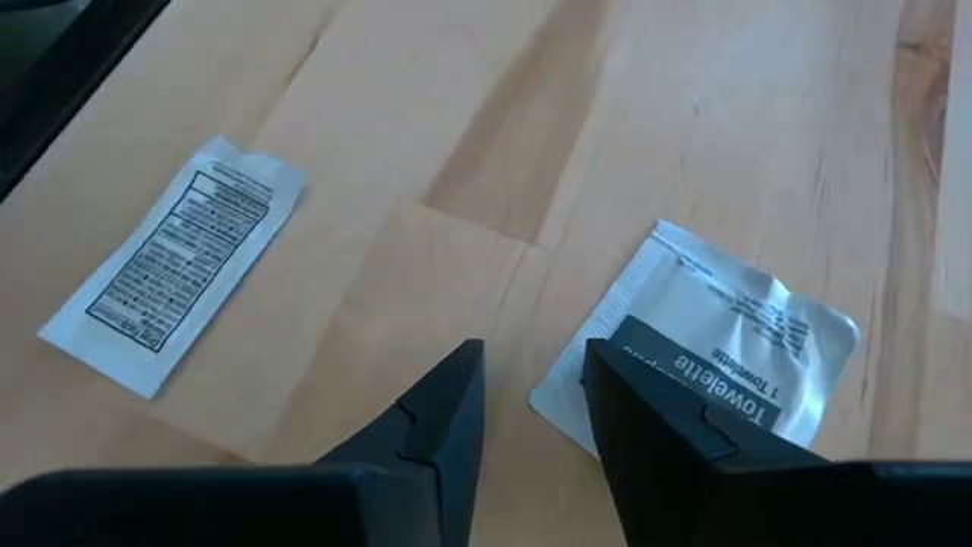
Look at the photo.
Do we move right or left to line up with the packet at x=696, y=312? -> My answer: right.
